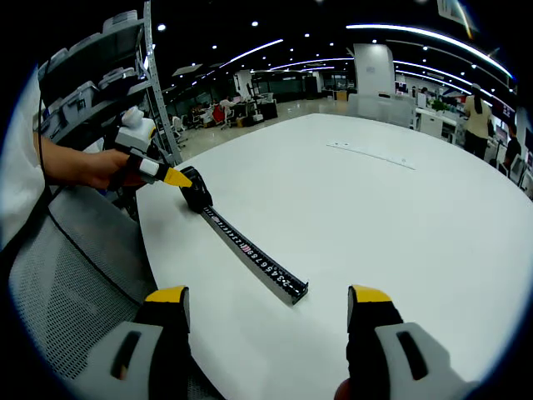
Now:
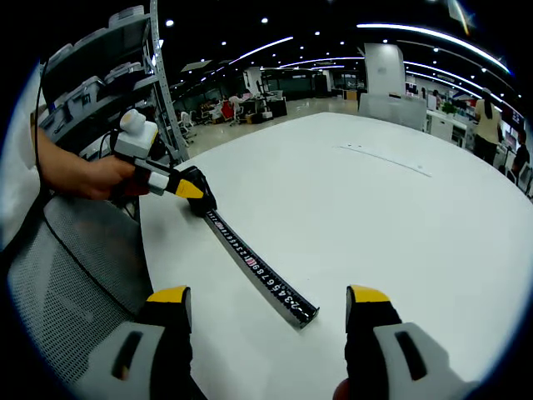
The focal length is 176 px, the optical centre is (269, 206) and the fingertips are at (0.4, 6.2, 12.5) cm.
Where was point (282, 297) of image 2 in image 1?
[281, 282]
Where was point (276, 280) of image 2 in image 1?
[274, 267]
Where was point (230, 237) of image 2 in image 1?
[226, 228]
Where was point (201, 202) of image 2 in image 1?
[198, 199]
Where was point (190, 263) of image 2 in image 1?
[190, 254]
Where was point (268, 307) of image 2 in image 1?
[267, 302]
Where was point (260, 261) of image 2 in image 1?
[254, 247]
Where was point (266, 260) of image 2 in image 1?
[261, 248]
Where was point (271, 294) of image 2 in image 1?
[270, 279]
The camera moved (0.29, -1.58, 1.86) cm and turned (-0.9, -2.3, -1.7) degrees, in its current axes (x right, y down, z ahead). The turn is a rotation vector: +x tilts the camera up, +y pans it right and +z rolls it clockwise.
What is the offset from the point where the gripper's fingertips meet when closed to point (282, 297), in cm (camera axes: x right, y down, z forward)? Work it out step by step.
Same point in image 1: (281, 282)
Lens distortion: too large to triangulate
Depth ≈ 17.0 cm
Right of the camera ≈ 1.4 cm
Down from the camera ≈ 9.8 cm
Offset = (right, down, depth) - fingertips = (1.4, 9.8, 17.0) - (0.4, 6.2, 12.5) = (1.0, 3.6, 4.5) cm
Between the fingers? no
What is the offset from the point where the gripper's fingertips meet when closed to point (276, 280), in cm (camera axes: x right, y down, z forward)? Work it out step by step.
Same point in image 1: (274, 267)
Lens distortion: too large to triangulate
Depth ≈ 18.9 cm
Right of the camera ≈ 0.7 cm
Down from the camera ≈ 8.5 cm
Offset = (right, down, depth) - fingertips = (0.7, 8.5, 18.9) - (0.4, 6.2, 12.5) = (0.3, 2.3, 6.4) cm
Between the fingers? no
